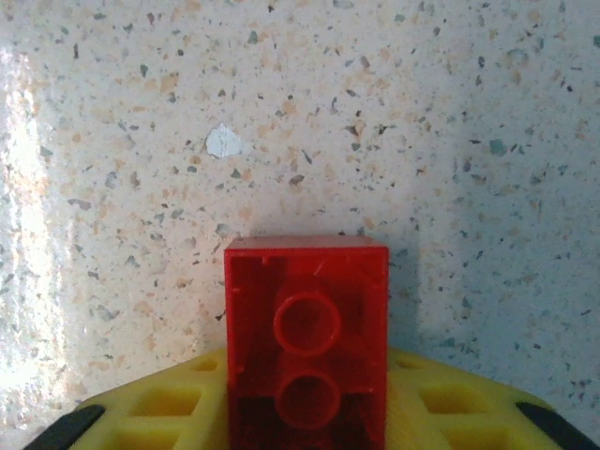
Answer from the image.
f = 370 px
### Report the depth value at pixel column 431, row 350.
Approximately 4.0 in.

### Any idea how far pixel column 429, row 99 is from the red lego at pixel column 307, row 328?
Approximately 2.5 in.

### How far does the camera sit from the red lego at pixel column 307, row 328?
Approximately 3.1 in.

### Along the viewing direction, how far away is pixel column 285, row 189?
Approximately 3.6 in.

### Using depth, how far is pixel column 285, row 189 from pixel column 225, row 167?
Approximately 0.6 in.

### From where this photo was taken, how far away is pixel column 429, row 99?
Approximately 3.7 in.

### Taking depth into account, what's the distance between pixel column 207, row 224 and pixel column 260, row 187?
Approximately 0.6 in.

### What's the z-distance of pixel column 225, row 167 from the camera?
Approximately 3.5 in.

